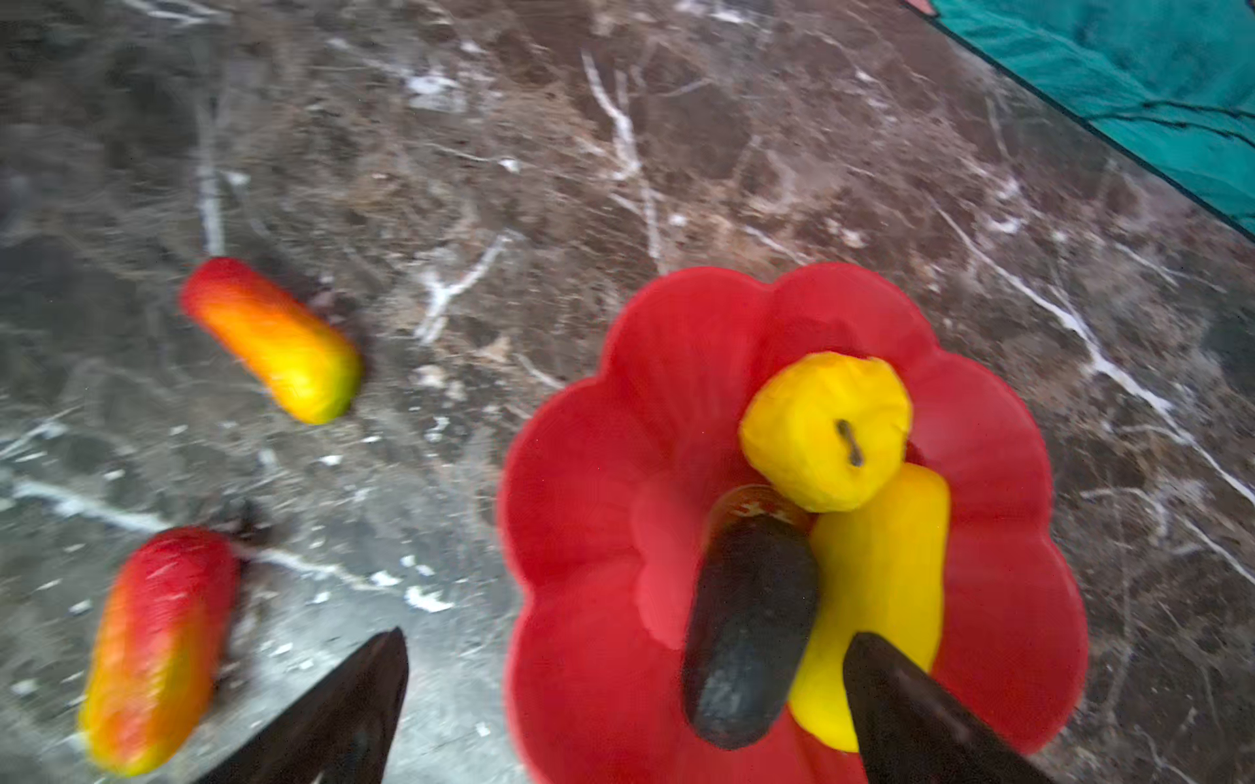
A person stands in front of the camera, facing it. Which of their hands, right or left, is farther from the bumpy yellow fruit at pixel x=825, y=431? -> Right.
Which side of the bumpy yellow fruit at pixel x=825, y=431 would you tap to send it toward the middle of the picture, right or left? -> Right.
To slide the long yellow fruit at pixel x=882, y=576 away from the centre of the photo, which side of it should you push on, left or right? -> Left.
